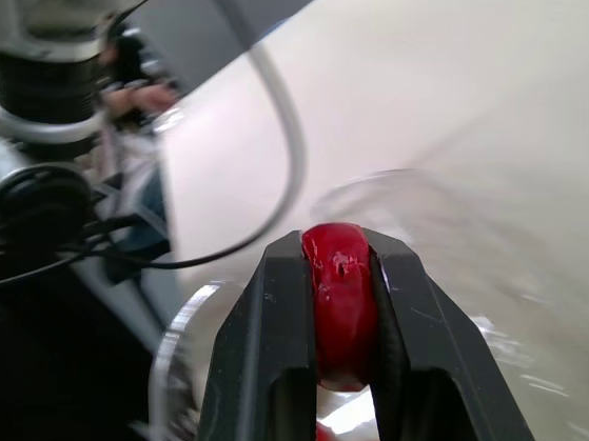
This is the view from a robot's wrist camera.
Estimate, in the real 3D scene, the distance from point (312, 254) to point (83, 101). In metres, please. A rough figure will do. About 0.23 m
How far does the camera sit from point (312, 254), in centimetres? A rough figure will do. About 8 cm
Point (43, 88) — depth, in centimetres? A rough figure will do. About 23 cm
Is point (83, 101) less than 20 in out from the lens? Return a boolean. True
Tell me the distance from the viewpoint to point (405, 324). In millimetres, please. About 61 mm
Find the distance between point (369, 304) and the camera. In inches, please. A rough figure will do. About 3 in
